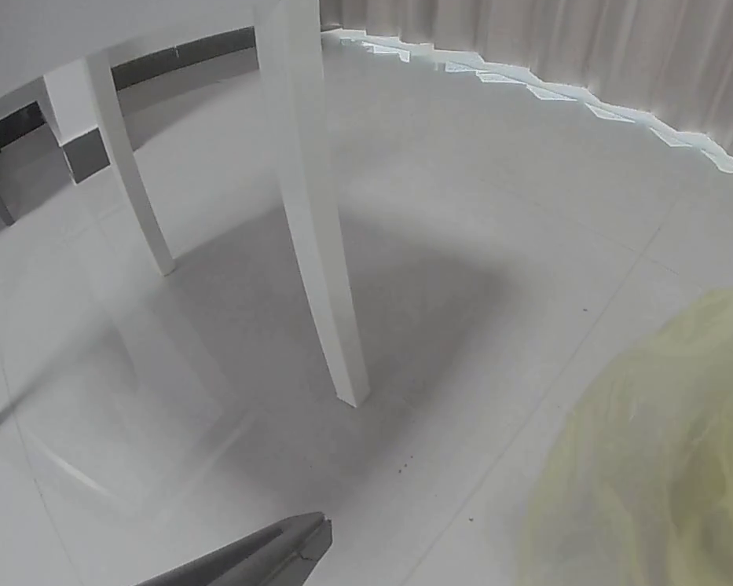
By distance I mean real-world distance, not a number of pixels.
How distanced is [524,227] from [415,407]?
14.49 inches

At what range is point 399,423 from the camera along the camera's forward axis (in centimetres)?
39.9

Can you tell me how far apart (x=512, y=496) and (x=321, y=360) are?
0.825ft

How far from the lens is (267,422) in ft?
1.373

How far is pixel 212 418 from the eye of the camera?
1.407ft

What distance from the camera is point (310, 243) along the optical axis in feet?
0.932

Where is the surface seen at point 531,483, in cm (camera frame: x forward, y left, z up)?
(33.1, -14.4, -17.9)

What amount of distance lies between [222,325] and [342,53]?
1444 millimetres

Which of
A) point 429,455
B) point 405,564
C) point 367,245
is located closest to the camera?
point 405,564

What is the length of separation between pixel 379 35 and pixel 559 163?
121.7 cm

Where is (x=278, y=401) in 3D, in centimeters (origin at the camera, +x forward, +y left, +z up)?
(43.6, 9.6, -11.2)

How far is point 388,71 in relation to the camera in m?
1.331

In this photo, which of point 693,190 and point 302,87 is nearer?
point 302,87

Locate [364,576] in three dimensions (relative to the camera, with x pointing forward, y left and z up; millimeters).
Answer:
(299, 15, -231)

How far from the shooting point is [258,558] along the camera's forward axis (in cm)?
7.7

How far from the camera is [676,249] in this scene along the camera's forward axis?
1.830ft

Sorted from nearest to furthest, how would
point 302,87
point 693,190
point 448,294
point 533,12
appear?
point 302,87
point 448,294
point 693,190
point 533,12

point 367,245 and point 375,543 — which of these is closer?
point 375,543

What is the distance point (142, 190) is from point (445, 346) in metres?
0.437

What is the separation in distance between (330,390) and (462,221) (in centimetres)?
35.4

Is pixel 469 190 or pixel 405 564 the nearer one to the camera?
pixel 405 564

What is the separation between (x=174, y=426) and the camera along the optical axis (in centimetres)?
42.7

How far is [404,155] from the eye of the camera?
82.4 centimetres
